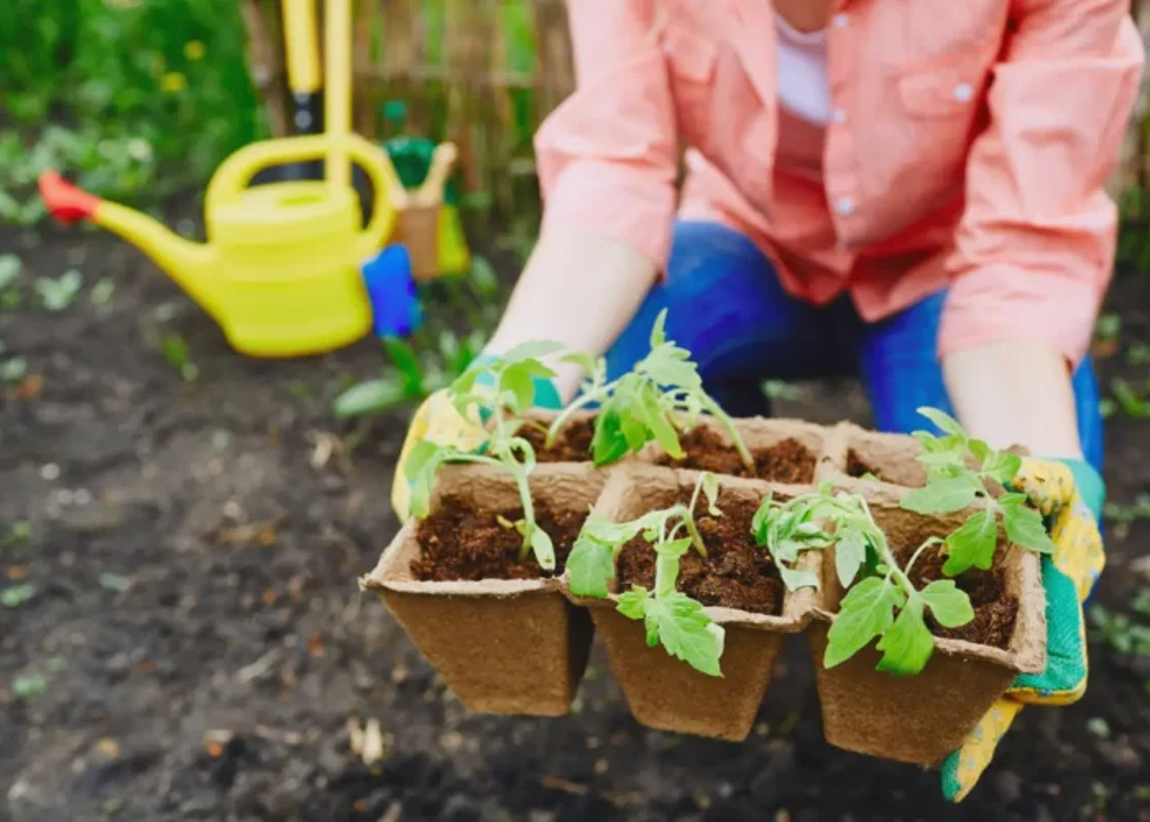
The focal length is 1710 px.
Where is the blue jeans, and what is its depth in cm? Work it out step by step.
Pixel: (799, 336)
Edge pixels: (651, 296), (1099, 424)
Span in pixels = √((1099 − 651)² + (424 − 296)²) = 466 px
Real span ≈ 31.7 cm
Depth = focal length × real span / span in pixels = 1710 × 31.7 / 466 = 116.3 cm
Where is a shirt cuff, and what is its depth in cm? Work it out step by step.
Pixel: (1021, 311)
Edge pixels: (943, 311), (1096, 311)
Span in pixels = 1096 − 943 = 153 px
Real span ≈ 8.7 cm
Depth = focal length × real span / span in pixels = 1710 × 8.7 / 153 = 97.2 cm
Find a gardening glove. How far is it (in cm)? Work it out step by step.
Pixel: (1065, 610)
Edge pixels: (960, 801), (1088, 466)
Span in pixels = √((1088 − 960)² + (801 − 466)²) = 359 px
Real span ≈ 17.4 cm
Depth = focal length × real span / span in pixels = 1710 × 17.4 / 359 = 82.9 cm
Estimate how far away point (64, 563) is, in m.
1.39
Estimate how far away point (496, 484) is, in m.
0.87
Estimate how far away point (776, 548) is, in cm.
80.2
